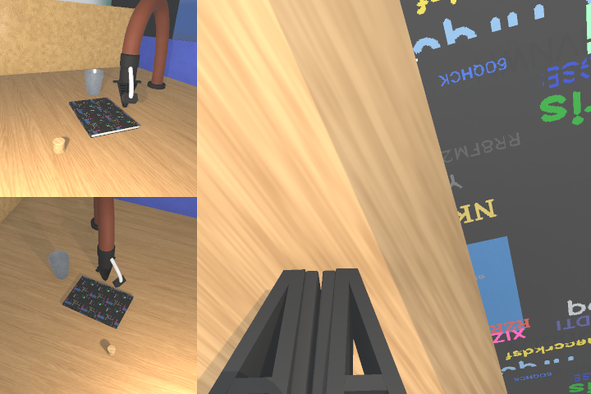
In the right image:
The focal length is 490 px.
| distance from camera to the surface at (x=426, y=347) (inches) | 4.4 |
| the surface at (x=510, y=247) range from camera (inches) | 3.0 |
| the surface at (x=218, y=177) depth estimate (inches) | 3.1 |
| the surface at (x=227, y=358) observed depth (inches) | 4.5 |
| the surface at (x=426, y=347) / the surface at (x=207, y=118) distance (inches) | 2.8 |
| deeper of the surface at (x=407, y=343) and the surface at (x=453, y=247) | surface at (x=407, y=343) |
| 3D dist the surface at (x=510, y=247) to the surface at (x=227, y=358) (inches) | 2.9 |
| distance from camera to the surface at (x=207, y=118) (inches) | 2.8 |
